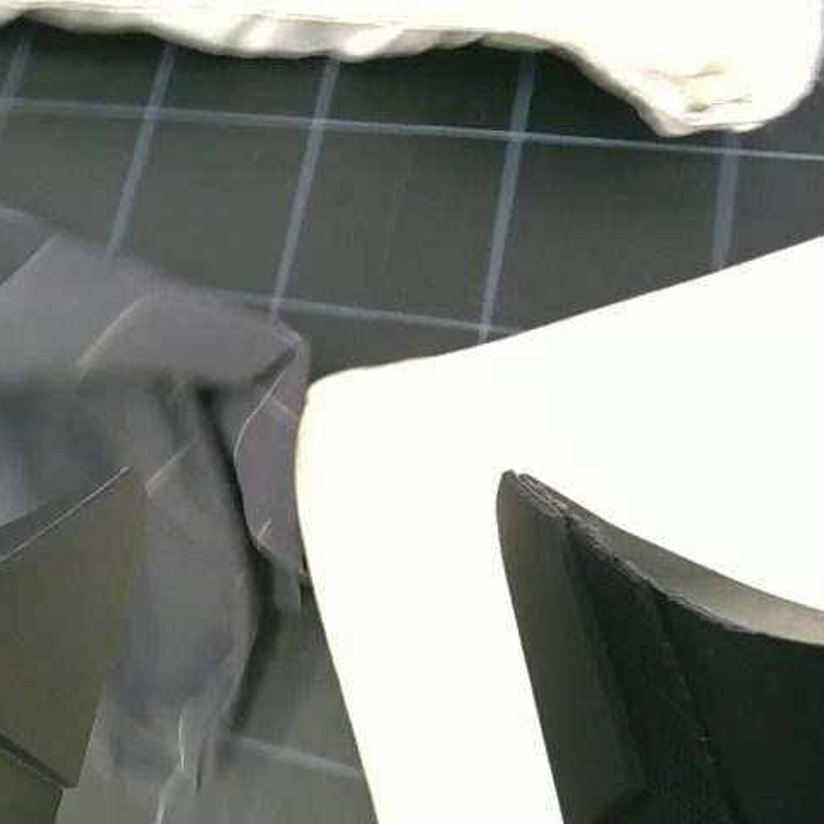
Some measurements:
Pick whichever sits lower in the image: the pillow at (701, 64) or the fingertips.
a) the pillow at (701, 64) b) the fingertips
b)
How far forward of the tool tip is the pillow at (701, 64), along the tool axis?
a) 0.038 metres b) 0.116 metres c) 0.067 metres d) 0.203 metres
d)
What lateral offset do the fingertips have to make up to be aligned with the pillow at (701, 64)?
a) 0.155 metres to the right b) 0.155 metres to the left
a)
